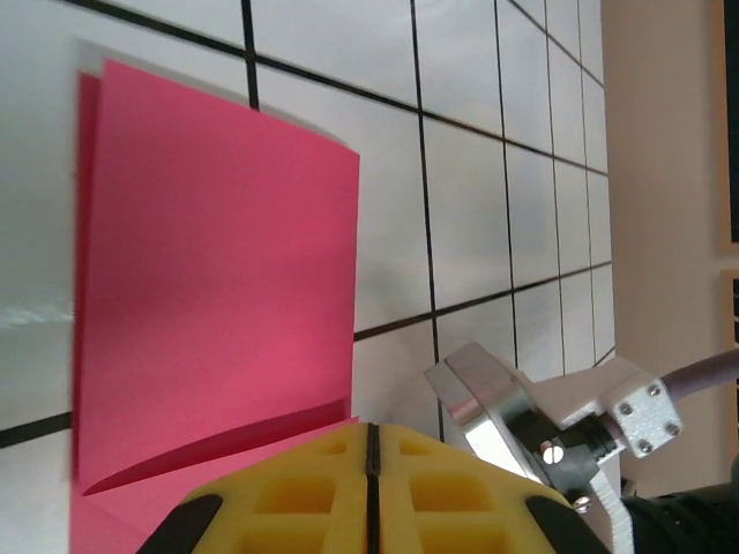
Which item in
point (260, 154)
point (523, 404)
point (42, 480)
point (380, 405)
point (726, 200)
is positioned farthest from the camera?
point (726, 200)

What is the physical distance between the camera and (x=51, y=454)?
10.4cm

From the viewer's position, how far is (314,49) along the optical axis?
170 millimetres

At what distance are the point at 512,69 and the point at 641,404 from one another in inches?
10.39

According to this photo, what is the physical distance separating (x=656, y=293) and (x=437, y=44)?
1.553ft

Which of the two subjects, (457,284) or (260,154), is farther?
(457,284)

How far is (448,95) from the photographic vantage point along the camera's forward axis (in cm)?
24.5

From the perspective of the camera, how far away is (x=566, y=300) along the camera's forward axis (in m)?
0.397

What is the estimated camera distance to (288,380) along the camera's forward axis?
15.7cm

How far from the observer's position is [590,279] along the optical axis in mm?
458

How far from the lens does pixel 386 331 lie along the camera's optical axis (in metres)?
0.199

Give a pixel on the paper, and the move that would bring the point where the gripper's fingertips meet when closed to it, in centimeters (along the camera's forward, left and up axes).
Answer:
[218, 289], offset (4.4, 4.6, 3.1)

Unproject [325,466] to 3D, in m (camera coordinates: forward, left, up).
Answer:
(0.072, 0.007, -0.030)

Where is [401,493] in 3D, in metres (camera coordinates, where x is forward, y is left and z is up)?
(0.065, -0.005, -0.031)

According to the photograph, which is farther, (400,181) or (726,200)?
(726,200)

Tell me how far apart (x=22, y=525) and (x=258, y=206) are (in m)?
0.101

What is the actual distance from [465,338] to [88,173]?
199 mm

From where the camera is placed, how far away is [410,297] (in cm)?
21.5
